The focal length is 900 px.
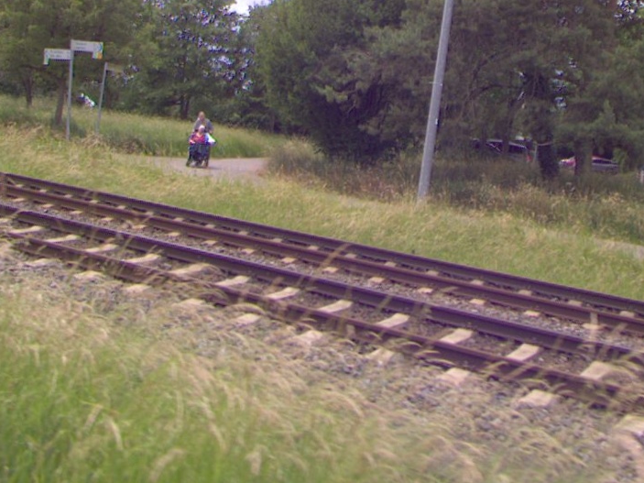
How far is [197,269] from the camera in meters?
10.1

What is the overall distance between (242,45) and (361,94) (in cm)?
3880

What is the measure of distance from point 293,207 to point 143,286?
9.66 meters

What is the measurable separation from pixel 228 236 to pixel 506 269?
4.69 meters

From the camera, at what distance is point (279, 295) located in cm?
931

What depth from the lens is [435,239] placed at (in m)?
16.2

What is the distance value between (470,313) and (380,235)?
7232 millimetres

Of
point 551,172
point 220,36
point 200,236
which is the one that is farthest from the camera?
point 220,36

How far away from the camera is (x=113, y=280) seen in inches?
348

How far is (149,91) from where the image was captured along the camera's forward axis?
65.6 metres

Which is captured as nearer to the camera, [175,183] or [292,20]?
[175,183]

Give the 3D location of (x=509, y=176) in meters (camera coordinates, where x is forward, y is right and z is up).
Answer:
(25.24, 5.31, 1.78)

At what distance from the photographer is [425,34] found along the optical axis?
23.3 meters

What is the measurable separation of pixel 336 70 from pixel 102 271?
1633 cm

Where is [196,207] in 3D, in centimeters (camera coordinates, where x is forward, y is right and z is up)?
(1805, -247, 66)

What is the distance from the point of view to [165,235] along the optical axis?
1265cm

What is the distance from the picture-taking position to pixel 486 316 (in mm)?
8684

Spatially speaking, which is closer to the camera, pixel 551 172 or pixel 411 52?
pixel 411 52

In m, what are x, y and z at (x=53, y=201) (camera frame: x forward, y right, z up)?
(14.37, -4.19, 0.62)

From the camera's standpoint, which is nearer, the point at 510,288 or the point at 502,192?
the point at 510,288

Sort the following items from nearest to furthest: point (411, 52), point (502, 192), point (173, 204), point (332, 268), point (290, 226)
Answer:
point (332, 268) → point (290, 226) → point (173, 204) → point (411, 52) → point (502, 192)

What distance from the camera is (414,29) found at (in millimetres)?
22402

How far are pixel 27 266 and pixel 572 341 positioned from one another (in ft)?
17.1
